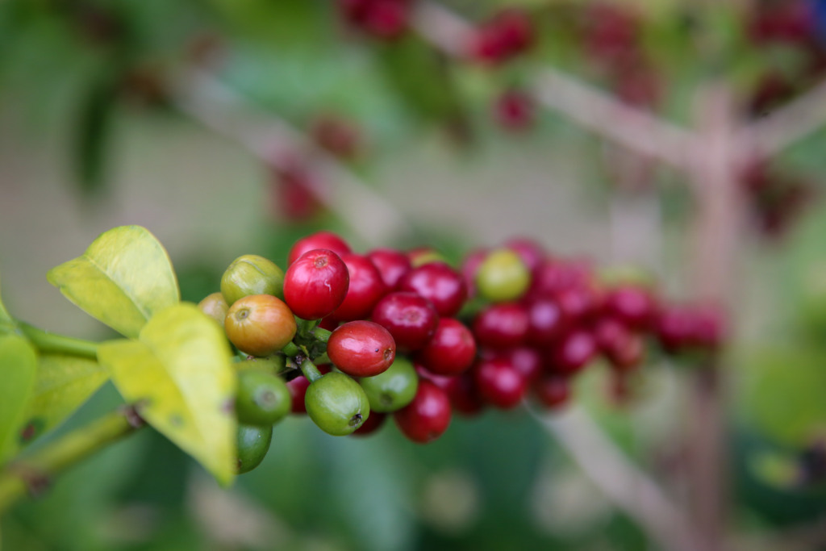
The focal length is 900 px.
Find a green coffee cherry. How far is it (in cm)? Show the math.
Pixel: (252, 278)
Opposite edges: (220, 282), (283, 274)
Size in pixels = √((283 - 220)² + (282 - 274)²) = 64 px
True size ≈ 1.3 cm
Distance from the camera = focal length × true size / size in pixels = 900 × 1.3 / 64 = 18.3 cm
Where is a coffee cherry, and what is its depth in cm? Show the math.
Pixel: (260, 324)
Opposite edges: (224, 321), (296, 327)
Size in pixels = √((296 - 224)² + (327 - 321)²) = 72 px
True size ≈ 1.4 cm
Distance from the camera = focal length × true size / size in pixels = 900 × 1.4 / 72 = 17.5 cm
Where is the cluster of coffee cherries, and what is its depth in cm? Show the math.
Pixel: (427, 335)
Opposite edges: (233, 343), (720, 318)
Size in pixels = √((720 - 233)² + (343 - 318)²) = 488 px
True size ≈ 11.2 cm
Distance from the camera = focal length × true size / size in pixels = 900 × 11.2 / 488 = 20.7 cm
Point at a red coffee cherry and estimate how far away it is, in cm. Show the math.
Pixel: (437, 286)
Opposite edges: (407, 273), (465, 300)
Size in pixels = √((465 - 407)² + (300 - 273)²) = 64 px
True size ≈ 1.5 cm
Distance from the camera = focal length × true size / size in pixels = 900 × 1.5 / 64 = 21.1 cm
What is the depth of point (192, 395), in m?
0.149
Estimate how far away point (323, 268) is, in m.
0.177
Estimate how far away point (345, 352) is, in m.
0.178
